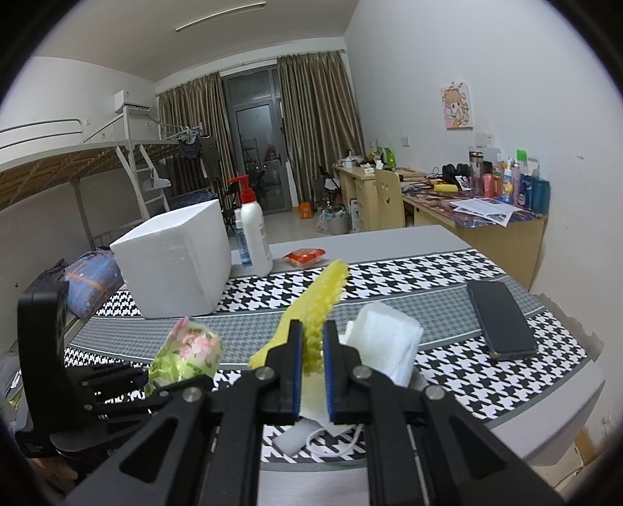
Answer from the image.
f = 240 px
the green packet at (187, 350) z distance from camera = 171 mm.
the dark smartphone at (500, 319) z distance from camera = 239 mm.
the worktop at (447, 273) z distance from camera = 387 mm.
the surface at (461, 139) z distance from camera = 1139 mm.
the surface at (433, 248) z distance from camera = 482 mm.
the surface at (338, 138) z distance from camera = 3433 mm.
